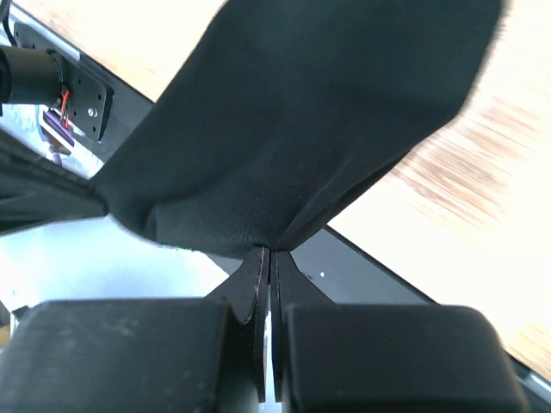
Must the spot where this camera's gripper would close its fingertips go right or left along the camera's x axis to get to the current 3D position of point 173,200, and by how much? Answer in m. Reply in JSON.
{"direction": "left", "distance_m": 0.060}

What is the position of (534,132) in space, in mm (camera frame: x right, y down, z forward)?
(150, -43, 195)

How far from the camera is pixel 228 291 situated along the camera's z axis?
0.085 metres

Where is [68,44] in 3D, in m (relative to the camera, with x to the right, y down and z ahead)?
(-0.251, -0.195, 0.401)

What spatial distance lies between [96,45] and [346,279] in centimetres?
36.8

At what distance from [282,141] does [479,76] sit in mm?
127

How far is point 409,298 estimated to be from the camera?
0.839ft

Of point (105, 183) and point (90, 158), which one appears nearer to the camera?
point (105, 183)

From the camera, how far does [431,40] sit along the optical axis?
209mm

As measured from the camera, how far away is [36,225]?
7.42 inches

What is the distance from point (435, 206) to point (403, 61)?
9.9cm

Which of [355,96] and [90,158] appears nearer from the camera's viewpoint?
[355,96]

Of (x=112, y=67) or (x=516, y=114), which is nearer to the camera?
(x=516, y=114)

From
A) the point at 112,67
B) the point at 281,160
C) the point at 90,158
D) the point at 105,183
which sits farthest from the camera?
the point at 90,158

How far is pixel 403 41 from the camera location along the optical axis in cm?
21.5

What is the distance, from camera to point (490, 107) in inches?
7.98

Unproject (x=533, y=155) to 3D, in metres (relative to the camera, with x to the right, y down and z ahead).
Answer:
(0.152, -0.030, 0.197)

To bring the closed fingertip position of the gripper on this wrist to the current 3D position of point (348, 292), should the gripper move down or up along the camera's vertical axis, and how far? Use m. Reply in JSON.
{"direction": "down", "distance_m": 0.054}

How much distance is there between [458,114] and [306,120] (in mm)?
98

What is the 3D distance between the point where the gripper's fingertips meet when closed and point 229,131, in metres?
0.103

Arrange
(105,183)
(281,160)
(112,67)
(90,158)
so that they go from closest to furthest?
(105,183)
(281,160)
(112,67)
(90,158)

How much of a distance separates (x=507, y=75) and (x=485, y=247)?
10.7 centimetres

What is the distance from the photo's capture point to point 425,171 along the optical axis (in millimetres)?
230

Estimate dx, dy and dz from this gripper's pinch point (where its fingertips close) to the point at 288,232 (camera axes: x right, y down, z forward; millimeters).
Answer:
(9, -5, 13)

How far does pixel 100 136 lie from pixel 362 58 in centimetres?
31.9

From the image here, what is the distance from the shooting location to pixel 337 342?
32 mm

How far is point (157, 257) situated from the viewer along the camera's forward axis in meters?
0.408
